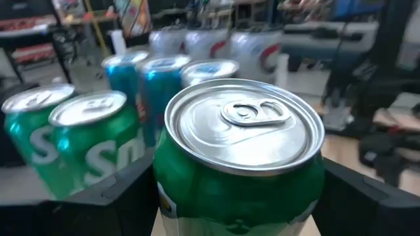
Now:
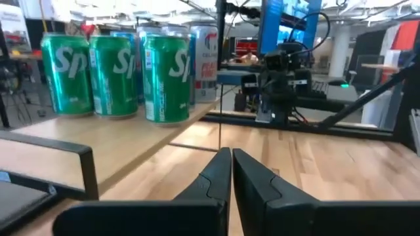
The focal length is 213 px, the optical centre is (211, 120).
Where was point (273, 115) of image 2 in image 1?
[350, 119]
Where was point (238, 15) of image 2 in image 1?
out of view
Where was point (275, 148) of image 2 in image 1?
hidden
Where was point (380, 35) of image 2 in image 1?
out of view
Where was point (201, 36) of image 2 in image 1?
[252, 54]
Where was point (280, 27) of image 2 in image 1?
out of view
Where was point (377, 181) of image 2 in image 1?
out of view
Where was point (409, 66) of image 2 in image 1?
out of view
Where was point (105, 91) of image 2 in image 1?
hidden
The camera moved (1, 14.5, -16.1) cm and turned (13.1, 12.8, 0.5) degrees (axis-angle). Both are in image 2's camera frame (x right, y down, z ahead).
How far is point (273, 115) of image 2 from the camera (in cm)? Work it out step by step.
Same point in image 1: (350, 119)
Lens distortion: small
Without the rotation = (350, 119) rotated by (-13.1, -12.8, -0.5) degrees = (292, 165)
Parallax in y = 165 - 115 = 50 px
Pixels from centre = 165 - 120 = 45 px
Depth = (focal length * move down - pixels from centre * move ahead) / parallax = (213 * 14.5 - 45 * (-16.1)) / 50 = (3088.5 - (-724.5)) / 50 = 3813 / 50 = 76.3 cm
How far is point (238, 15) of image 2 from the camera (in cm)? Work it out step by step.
Same point in image 1: out of view, so can't triangulate
Depth ≈ 121.1 cm
